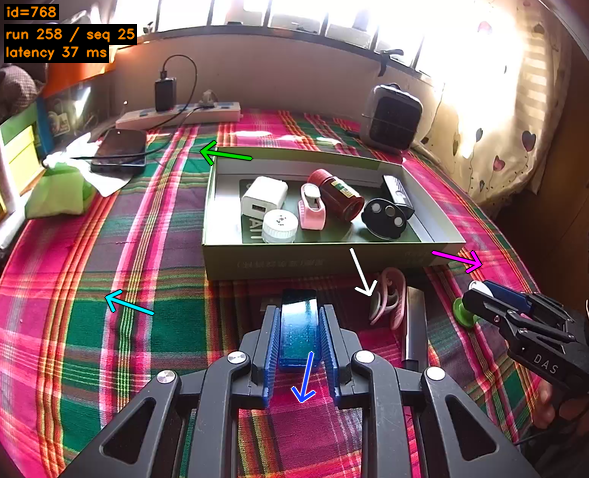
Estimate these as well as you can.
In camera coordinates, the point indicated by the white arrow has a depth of 172 millimetres.
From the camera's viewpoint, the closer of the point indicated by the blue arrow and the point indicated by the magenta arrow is the point indicated by the blue arrow.
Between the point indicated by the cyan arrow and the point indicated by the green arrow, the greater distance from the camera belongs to the point indicated by the green arrow.
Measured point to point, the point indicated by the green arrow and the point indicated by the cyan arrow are 225 millimetres apart.
